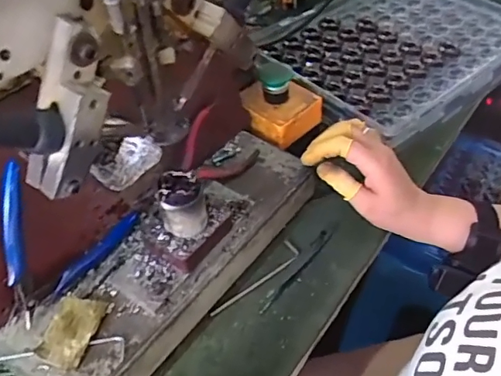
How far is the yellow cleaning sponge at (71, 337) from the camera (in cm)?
36.7
